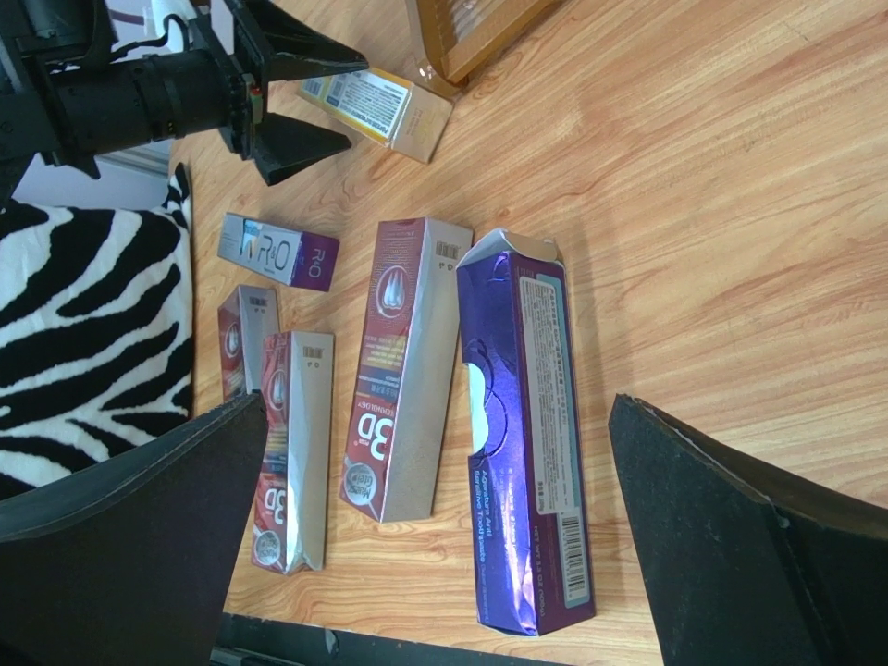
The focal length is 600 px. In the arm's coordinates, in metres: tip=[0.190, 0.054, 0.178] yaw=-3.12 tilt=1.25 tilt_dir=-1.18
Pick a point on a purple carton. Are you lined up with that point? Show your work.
Purple carton: pixel (534, 585)
Going straight down, the gripper lands at: (725, 421)
Error right in the image: about -0.075 m
Error up in the image: about -0.073 m
Image right, in the arm's axes = (cos(yaw), sin(yaw)) = (cos(-3.12), sin(-3.12)) = (-1.000, -0.022)
Image up, in the arm's axes = (-sin(yaw), cos(yaw)) = (0.022, -1.000)
Move = error right * image right + error up * image up = -0.075 * (-1.000, -0.022) + (-0.073) * (0.022, -1.000) = (0.073, 0.075) m
Goal = tip + move = (0.190, 0.054) + (0.073, 0.075) = (0.263, 0.129) m
Length of the move = sqrt(0.073^2 + 0.075^2) = 0.105 m
Lined up (within 0.02 m)? 0.105 >= 0.02, so no
